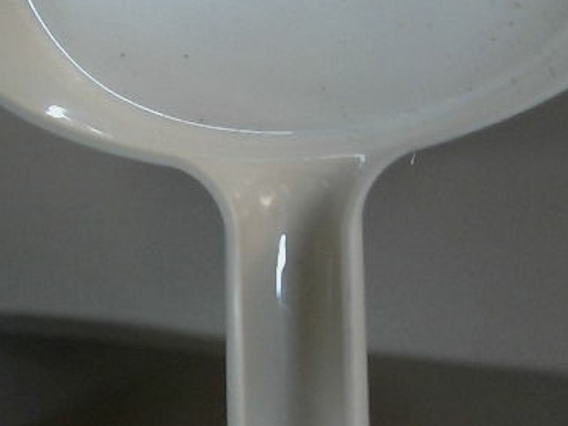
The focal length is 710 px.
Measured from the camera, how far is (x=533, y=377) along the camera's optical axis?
263 mm

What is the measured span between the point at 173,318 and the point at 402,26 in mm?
145

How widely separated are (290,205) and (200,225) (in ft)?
0.41

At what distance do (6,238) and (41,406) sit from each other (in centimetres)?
7.6

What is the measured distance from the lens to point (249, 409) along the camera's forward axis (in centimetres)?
14.9

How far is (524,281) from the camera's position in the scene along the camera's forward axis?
0.853 ft

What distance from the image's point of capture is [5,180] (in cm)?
29.7

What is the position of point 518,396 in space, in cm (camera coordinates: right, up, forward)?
(8.6, -6.8, 26.5)

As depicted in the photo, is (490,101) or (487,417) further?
(487,417)

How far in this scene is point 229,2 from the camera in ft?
0.74

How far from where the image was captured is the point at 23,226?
0.30 metres

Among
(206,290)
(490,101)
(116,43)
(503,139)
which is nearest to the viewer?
(490,101)

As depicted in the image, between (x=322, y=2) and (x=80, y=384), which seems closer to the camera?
(x=322, y=2)

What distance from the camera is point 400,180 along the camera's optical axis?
0.26 metres

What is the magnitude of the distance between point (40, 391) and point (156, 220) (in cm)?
9.7

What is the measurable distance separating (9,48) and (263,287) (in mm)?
104

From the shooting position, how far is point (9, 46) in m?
0.20

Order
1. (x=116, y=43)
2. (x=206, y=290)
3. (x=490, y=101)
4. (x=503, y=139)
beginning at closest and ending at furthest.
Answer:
(x=490, y=101) < (x=116, y=43) < (x=503, y=139) < (x=206, y=290)

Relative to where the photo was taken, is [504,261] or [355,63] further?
[504,261]

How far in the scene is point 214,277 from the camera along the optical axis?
28.3cm

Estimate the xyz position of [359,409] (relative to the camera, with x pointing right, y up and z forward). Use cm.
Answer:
(1.6, -4.1, 14.7)

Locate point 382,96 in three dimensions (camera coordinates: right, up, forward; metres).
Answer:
(0.030, 0.035, 0.221)

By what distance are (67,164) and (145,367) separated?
3.58 inches
